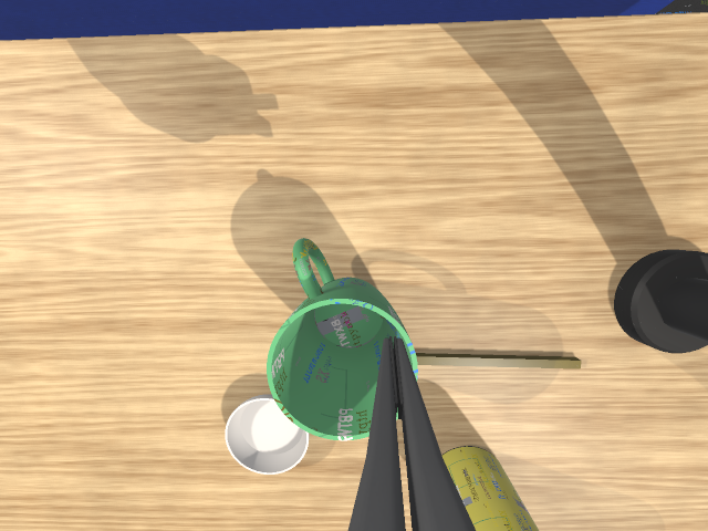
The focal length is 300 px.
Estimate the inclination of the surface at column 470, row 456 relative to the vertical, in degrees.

0°

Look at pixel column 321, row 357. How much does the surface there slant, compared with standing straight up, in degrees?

6°

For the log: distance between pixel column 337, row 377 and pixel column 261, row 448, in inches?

5.4 in

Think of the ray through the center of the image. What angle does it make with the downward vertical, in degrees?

8°

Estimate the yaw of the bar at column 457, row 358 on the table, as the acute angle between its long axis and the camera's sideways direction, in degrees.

1°

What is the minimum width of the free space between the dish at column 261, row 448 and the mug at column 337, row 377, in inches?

2.3 in

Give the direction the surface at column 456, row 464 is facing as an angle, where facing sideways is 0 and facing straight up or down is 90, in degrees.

0°

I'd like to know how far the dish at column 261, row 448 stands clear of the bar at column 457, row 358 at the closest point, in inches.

3.5 in

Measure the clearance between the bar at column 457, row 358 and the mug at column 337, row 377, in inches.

0.5 in

